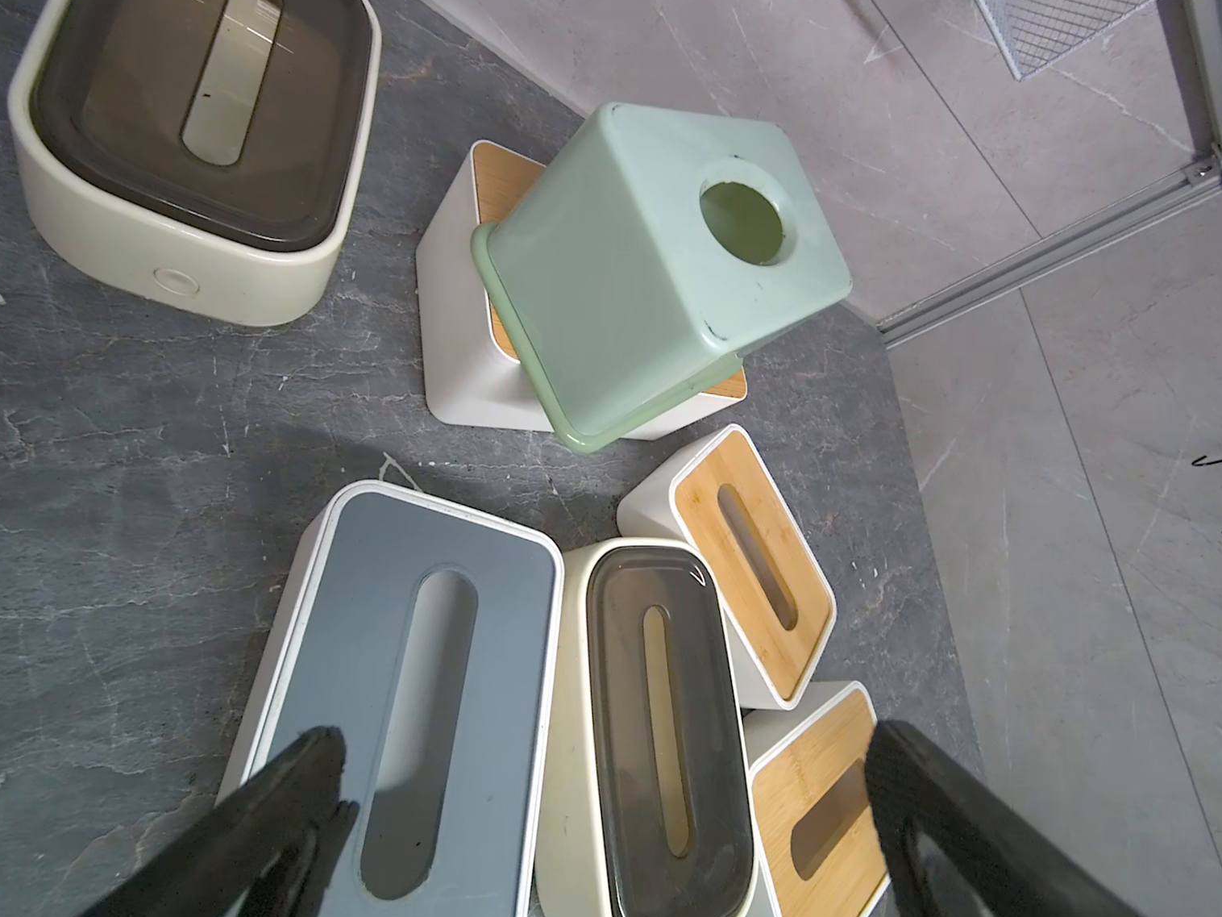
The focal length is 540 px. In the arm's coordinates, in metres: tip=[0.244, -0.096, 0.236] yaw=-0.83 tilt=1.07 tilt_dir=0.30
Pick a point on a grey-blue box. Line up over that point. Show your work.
Grey-blue box: at (416, 704)
Going straight down, the gripper lands at: (318, 744)
Error right in the image ≈ 0.025 m
Error up in the image ≈ 0.015 m
Image right, in the arm's axes = (cos(yaw), sin(yaw)) = (cos(-0.83), sin(-0.83)) = (0.675, -0.738)
Image up, in the arm's axes = (-sin(yaw), cos(yaw)) = (0.738, 0.675)
Move = error right · image right + error up · image up = 0.025 · (0.675, -0.738) + 0.015 · (0.738, 0.675) = (0.028, -0.008) m
New position = tip + move = (0.244, -0.096) + (0.028, -0.008) = (0.272, -0.104) m
Distance to move = √(0.028² + (-0.008)²) = 0.029 m
Lined up to begin with (within 0.02 m)? 0.029 ≥ 0.02, so no
